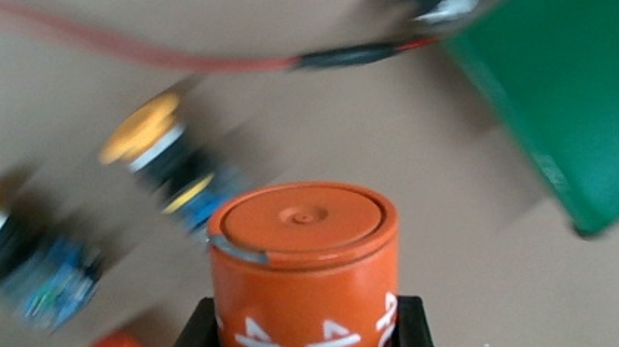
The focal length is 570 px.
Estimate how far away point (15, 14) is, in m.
0.274
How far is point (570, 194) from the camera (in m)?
0.302
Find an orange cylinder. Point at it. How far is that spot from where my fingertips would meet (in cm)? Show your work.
Where the fingertips would meet: pixel (311, 327), depth ~ 16.4 cm
Orange cylinder: pixel (305, 253), depth ~ 11.9 cm
Ahead = object depth - fingertip depth = 11.9 - 16.4 = -4.5 cm
Right of the fingertips ~ 0.2 cm
Down from the fingertips ~ -3.3 cm
Straight-line distance = sqrt(ahead**2 + right**2 + down**2) = sqrt((-4.5)**2 + 0.2**2 + (-3.3)**2) = 5.6 cm
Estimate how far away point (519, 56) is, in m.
0.263
